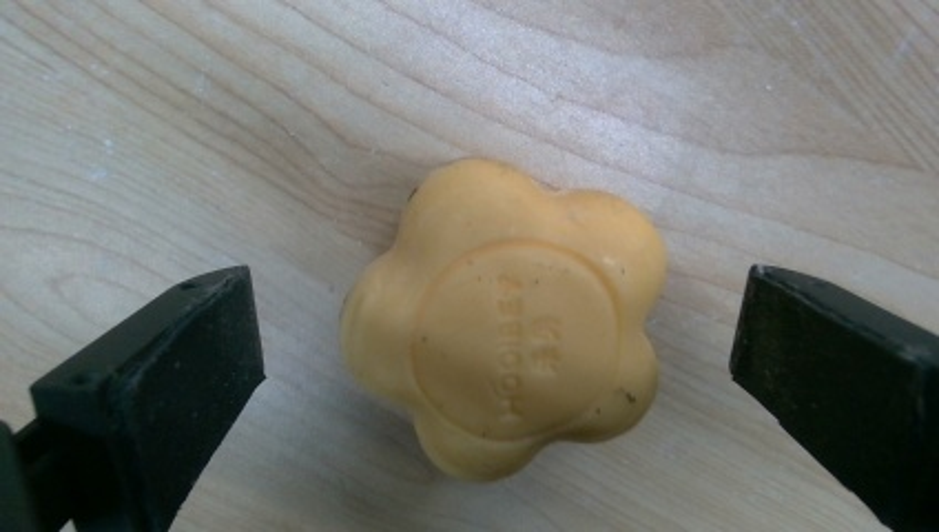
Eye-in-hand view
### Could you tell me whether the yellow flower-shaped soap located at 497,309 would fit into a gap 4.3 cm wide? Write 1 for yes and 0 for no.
0

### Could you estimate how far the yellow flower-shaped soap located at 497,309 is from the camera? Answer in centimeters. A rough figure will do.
Roughly 8 cm.

